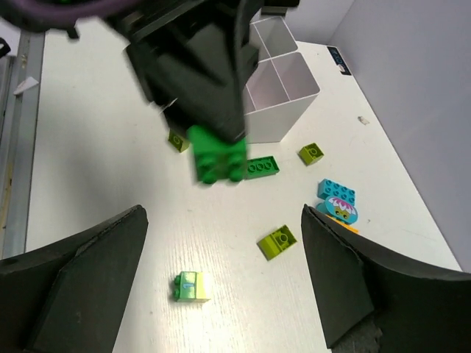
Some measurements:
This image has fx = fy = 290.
**Tell me the name of whichever is farther from the gripper's fingertips, the green-and-lime lego at (x=219, y=161) or the square green brick at (x=311, y=154). Answer in JSON.**
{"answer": "square green brick"}

**Looking through the camera, how would the dark green lego at (x=259, y=167) have to move, left/right, up/down and forward/back, to end up at the square green brick at (x=311, y=154)? [mm] Positive means left and down and forward. Answer in JSON.**
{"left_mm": -101, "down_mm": -27, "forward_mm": 40}

